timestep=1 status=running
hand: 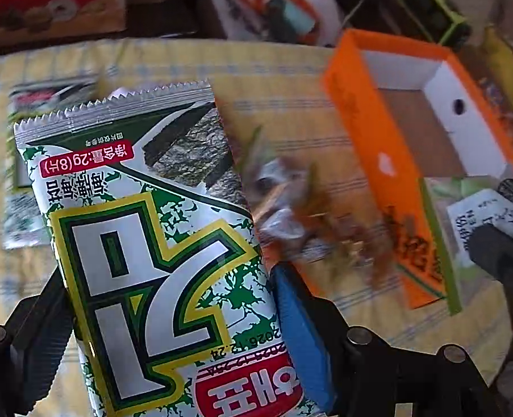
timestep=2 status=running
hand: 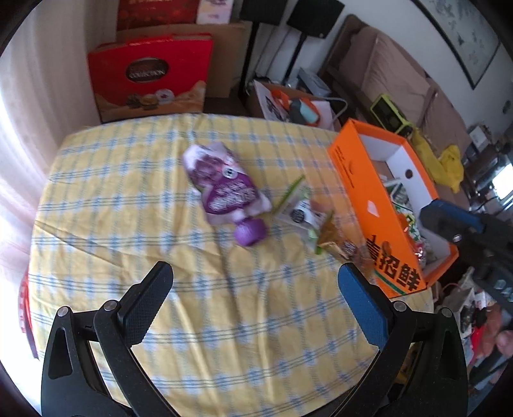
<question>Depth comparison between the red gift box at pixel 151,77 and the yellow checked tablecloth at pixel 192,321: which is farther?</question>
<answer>the red gift box</answer>
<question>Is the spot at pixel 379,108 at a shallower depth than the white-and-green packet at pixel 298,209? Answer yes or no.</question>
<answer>no</answer>
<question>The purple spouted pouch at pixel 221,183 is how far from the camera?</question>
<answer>20 cm</answer>
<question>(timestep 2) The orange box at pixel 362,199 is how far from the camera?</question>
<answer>24 cm</answer>
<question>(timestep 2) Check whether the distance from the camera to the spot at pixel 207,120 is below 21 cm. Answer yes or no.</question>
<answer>no</answer>
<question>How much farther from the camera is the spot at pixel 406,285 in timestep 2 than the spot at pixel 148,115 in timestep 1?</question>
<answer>5 cm</answer>
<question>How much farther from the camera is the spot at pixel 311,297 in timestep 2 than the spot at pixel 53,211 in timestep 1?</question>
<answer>9 cm</answer>
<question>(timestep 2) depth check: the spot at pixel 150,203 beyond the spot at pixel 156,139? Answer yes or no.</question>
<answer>no</answer>
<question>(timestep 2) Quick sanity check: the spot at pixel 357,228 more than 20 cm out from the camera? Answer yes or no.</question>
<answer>yes</answer>
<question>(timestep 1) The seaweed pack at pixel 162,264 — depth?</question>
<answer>11 cm</answer>
